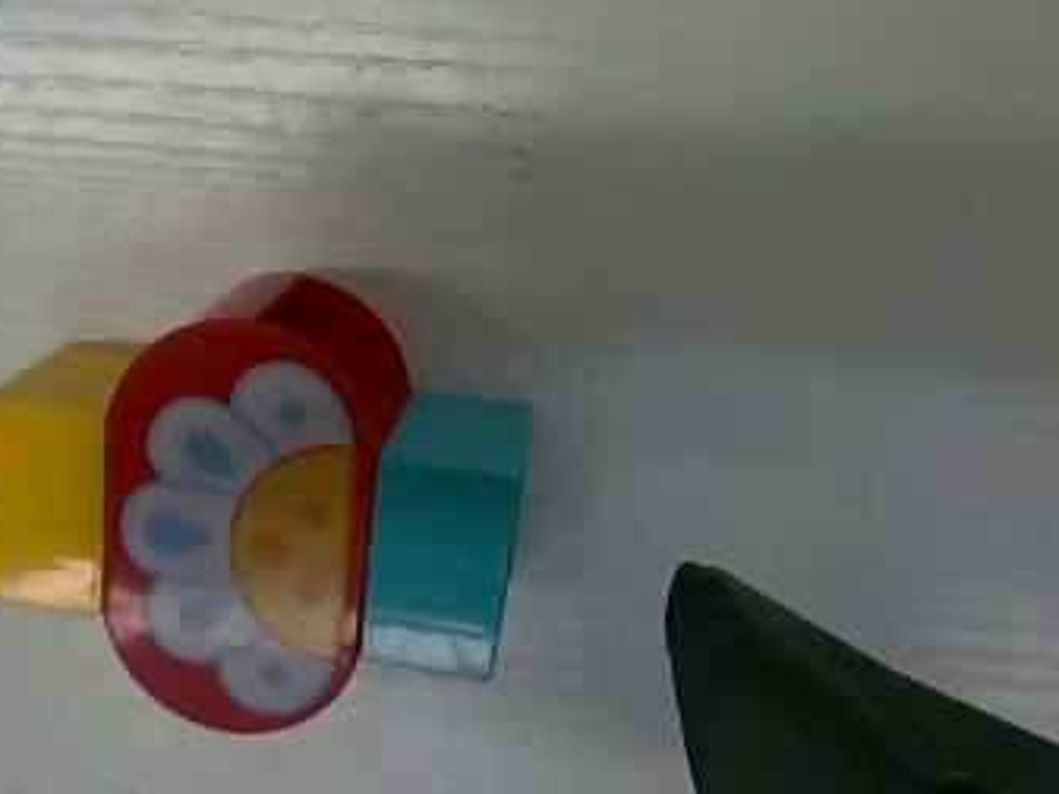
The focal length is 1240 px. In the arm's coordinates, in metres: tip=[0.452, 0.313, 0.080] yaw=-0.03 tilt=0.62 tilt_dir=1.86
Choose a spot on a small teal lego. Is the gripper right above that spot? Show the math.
Small teal lego: at (452, 461)
Going straight down, the gripper lands at: (351, 532)
Error right in the picture ≈ 0.014 m
Error up in the picture ≈ 0.010 m
Picture right, in the arm's axes = (cos(yaw), sin(yaw)) = (cos(-0.03), sin(-0.03)) = (1.000, -0.030)
Picture up, in the arm's axes = (-sin(yaw), cos(yaw)) = (0.030, 1.000)
Move = error right * picture right + error up * picture up = 0.014 * (1.000, -0.030) + 0.010 * (0.030, 1.000) = (0.014, 0.010) m
Target = tip + move = (0.452, 0.313) + (0.014, 0.010) = (0.466, 0.323) m
Distance to move = sqrt(0.014^2 + 0.010^2) = 0.017 m
Lined up (within 0.02 m)? 0.017 < 0.02, so yes
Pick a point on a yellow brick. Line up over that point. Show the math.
Yellow brick: at (33, 436)
Going straight down, the gripper lands at: (351, 532)
Error right in the picture ≈ -0.045 m
Error up in the picture ≈ 0.011 m
Picture right, in the arm's axes = (cos(yaw), sin(yaw)) = (cos(-0.03), sin(-0.03)) = (1.000, -0.030)
Picture up, in the arm's axes = (-sin(yaw), cos(yaw)) = (0.030, 1.000)
Move = error right * picture right + error up * picture up = -0.045 * (1.000, -0.030) + 0.011 * (0.030, 1.000) = (-0.045, 0.012) m
Target = tip + move = (0.452, 0.313) + (-0.045, 0.012) = (0.407, 0.325) m
Distance to move = sqrt((-0.045)^2 + 0.012^2) = 0.047 m
Lined up before moving (within 0.02 m)? 0.047 >= 0.02, so no
